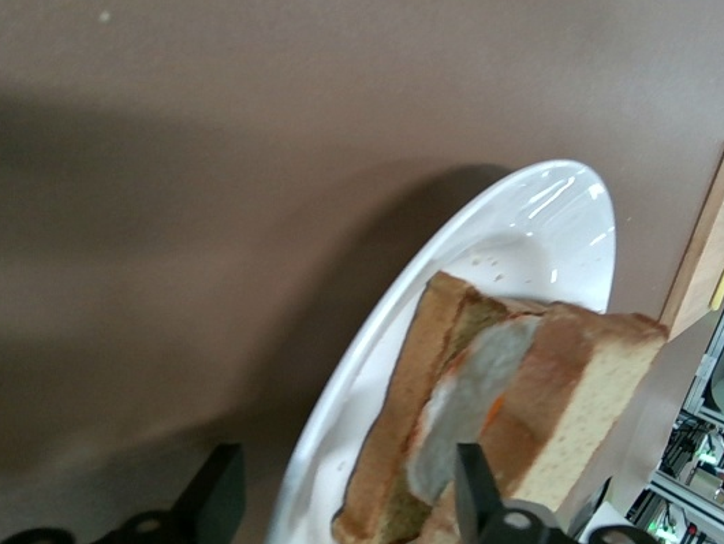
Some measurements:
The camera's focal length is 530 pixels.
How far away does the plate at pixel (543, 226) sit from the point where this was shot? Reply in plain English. The plate at pixel (543, 226) is at a depth of 21.0 centimeters.
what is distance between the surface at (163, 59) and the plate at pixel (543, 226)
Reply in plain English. The vector from the surface at (163, 59) to the plate at pixel (543, 226) has a length of 15.5 centimeters.
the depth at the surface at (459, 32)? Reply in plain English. The surface at (459, 32) is at a depth of 16.6 centimeters.
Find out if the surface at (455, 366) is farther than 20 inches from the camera no
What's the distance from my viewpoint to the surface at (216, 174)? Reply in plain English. The range from the camera to the surface at (216, 174) is 12.3 centimeters.
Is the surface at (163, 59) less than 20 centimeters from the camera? yes
